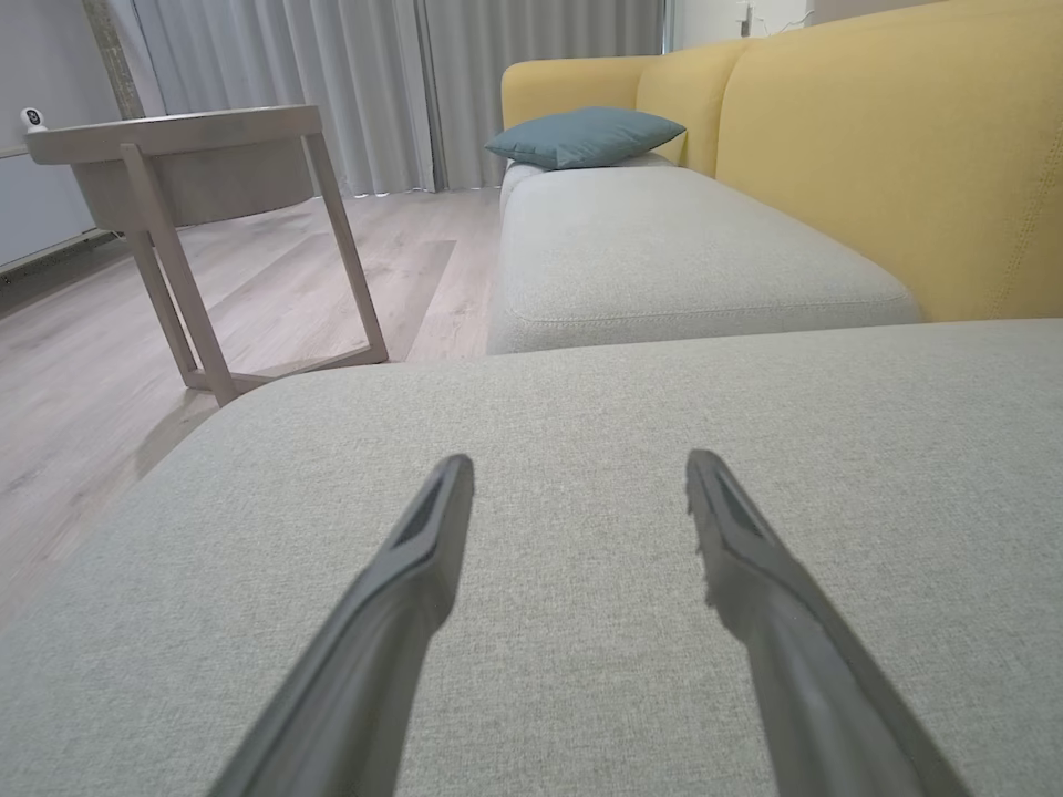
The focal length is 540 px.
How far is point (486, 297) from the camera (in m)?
1.717
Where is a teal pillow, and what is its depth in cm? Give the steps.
Location: (589, 136)
Opposite edges: (492, 151), (679, 124)
Size in the image = sqrt((679 - 492)**2 + (151 - 124)**2) = 189 px
Physical size ~ 61.1 cm
Depth = focal length * physical size / size in the image = 540 * 61.1 / 189 = 174.6 cm
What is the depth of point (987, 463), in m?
0.300
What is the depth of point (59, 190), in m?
2.018
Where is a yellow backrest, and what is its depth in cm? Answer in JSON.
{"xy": [1017, 142], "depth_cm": 57.7}
